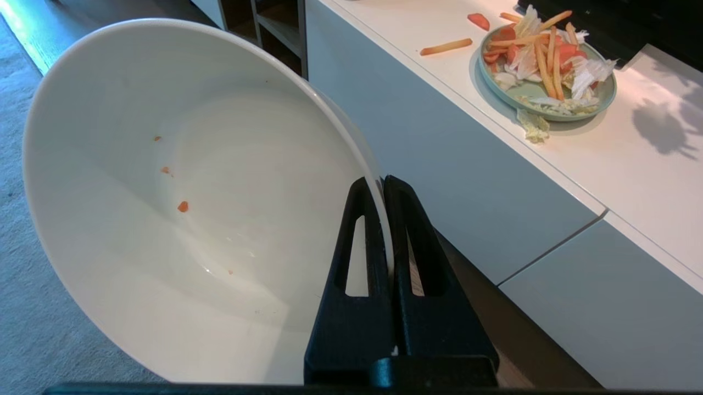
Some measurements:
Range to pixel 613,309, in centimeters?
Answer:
About 48.9 centimetres
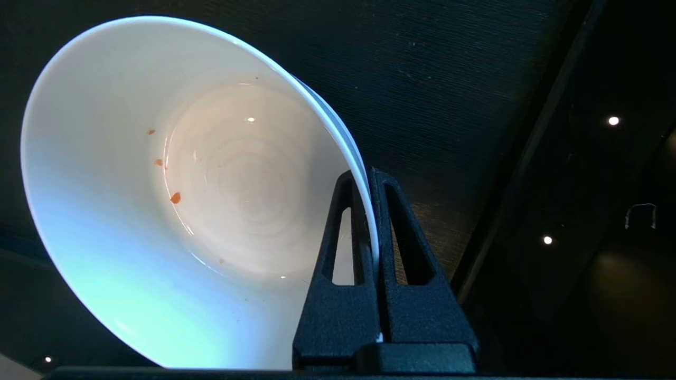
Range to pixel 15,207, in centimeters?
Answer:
About 21.8 centimetres
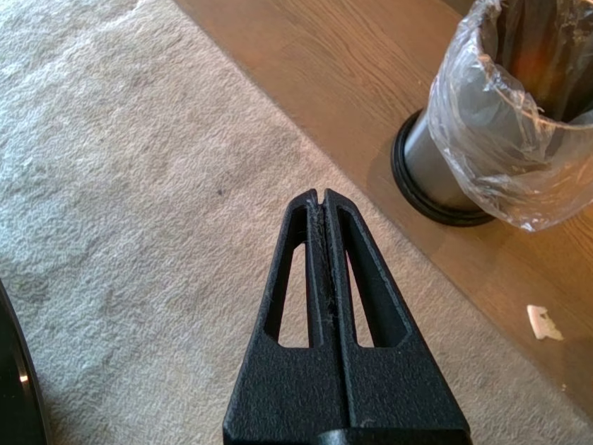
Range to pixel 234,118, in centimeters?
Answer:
About 84.5 centimetres
